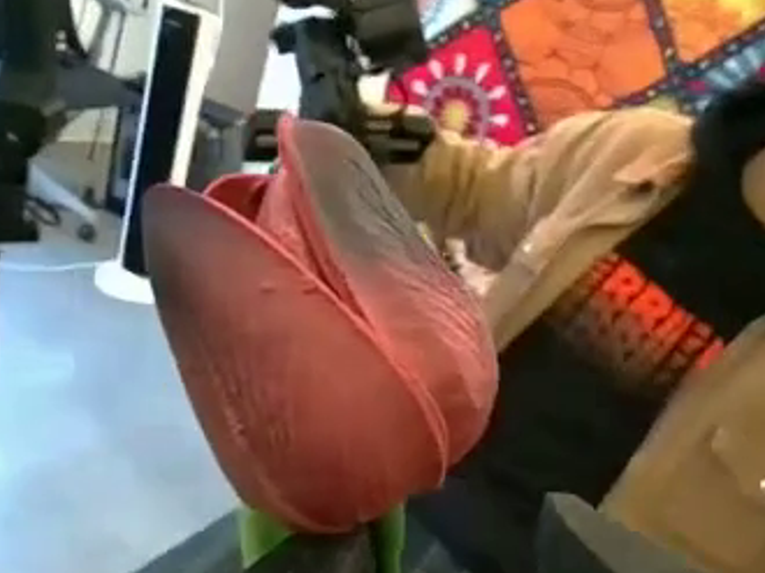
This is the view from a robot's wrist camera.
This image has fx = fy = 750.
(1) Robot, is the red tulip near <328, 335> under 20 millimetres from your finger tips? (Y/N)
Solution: N
